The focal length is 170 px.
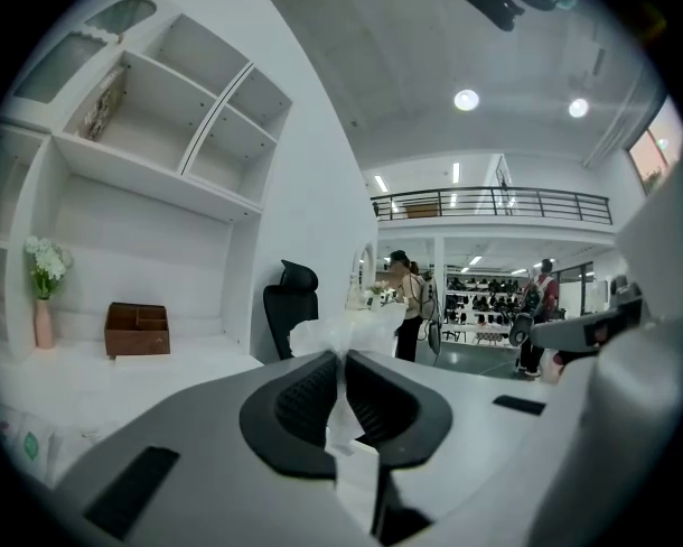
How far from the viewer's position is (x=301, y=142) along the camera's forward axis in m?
0.940

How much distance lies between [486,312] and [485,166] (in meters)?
3.753

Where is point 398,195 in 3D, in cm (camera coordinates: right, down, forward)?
(145.2, -200.7, 400.0)

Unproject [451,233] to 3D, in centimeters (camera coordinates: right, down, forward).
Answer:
(246.2, -89.1, 333.3)

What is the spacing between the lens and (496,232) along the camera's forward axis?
2.816 meters

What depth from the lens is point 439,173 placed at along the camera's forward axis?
3.981 m

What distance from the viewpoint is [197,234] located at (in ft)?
1.733

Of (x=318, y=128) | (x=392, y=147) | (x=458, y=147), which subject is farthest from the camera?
(x=392, y=147)

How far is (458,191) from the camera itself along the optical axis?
10.880 ft

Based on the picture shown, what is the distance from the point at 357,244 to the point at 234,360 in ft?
5.086

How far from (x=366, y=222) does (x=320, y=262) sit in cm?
106.7

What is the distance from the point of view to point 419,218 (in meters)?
3.677

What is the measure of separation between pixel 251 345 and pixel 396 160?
15.512 ft

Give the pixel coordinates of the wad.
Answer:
(349, 327)

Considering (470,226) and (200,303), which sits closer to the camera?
(200,303)

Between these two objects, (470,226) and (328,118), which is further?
(470,226)

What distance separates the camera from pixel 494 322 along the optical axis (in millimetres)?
3130

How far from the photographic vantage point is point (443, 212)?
3616 mm
